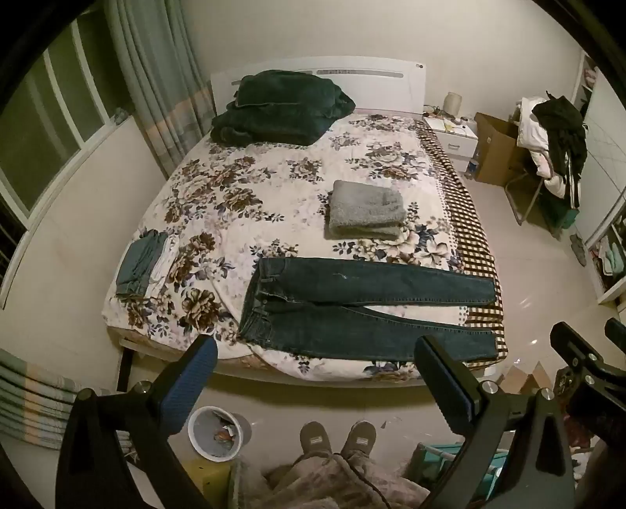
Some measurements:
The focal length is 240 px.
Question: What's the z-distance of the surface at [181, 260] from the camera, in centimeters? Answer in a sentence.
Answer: The surface at [181, 260] appears at a camera distance of 90.8 cm.

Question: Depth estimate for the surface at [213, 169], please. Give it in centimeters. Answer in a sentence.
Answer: In camera coordinates, the surface at [213, 169] has a depth of 123.8 cm.

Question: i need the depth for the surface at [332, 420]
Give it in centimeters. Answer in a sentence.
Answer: In camera coordinates, the surface at [332, 420] has a depth of 98.0 cm.

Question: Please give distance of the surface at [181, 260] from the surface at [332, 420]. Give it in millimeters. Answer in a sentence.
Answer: Taking depth into account, the surface at [181, 260] and the surface at [332, 420] are 1020 mm apart.

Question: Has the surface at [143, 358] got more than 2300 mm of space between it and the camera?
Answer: No.

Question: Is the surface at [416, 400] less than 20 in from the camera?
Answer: No.

